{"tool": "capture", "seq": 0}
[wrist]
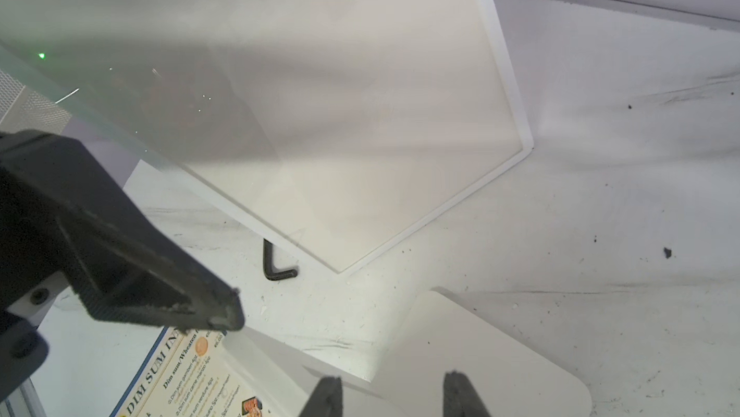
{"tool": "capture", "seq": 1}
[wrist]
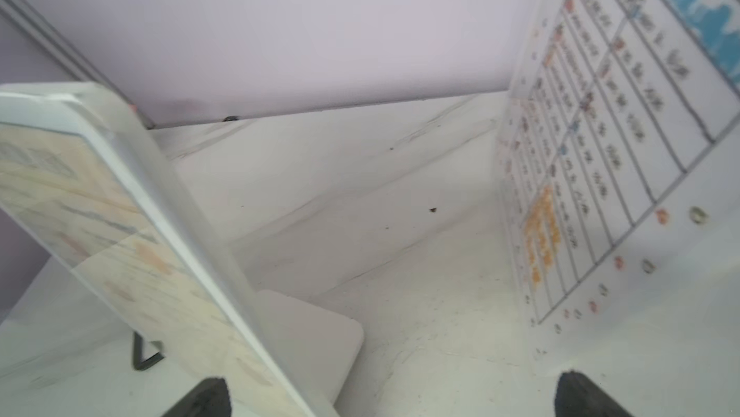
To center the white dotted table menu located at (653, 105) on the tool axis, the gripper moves 11 cm to the right and 5 cm up.
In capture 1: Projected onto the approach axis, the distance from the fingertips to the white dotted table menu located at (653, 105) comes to 9 cm.
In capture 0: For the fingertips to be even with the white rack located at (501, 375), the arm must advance 13 cm.
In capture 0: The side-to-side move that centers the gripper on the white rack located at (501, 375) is 9 cm to the right.
